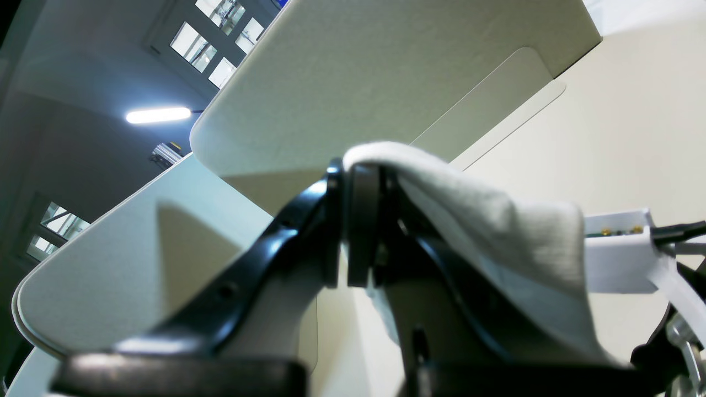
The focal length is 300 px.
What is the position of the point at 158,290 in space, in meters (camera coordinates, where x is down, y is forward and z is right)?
(0.143, 0.479, -0.323)

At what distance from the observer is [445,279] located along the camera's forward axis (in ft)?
0.219

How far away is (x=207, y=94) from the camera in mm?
2319

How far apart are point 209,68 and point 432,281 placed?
8.735ft

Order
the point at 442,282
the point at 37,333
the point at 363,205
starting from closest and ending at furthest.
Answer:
1. the point at 442,282
2. the point at 363,205
3. the point at 37,333

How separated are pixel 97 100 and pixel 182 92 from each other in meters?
0.647

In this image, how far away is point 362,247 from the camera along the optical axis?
0.318 feet

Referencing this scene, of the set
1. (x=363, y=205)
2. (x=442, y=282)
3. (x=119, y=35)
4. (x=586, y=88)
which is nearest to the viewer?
(x=442, y=282)

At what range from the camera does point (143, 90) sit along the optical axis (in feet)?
7.447

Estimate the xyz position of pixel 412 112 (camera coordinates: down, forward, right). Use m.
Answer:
(-0.177, 0.596, 0.107)

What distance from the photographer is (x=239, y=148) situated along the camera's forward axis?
62.2 cm

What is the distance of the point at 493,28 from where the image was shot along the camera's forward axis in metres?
0.525

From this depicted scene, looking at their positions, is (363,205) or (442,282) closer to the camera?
(442,282)

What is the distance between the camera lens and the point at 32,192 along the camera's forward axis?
8.452 ft

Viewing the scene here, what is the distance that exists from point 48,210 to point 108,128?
1119mm

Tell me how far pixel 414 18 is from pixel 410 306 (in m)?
0.556

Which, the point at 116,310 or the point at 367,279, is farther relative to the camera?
the point at 116,310

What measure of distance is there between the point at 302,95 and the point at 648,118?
0.523m

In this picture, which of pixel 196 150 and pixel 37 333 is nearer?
pixel 37 333

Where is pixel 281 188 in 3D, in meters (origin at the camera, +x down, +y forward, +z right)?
(-0.030, 0.673, -0.174)

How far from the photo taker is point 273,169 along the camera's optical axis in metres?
0.649

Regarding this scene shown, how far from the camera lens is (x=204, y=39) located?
7.095 feet

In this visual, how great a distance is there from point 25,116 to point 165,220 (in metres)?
2.836
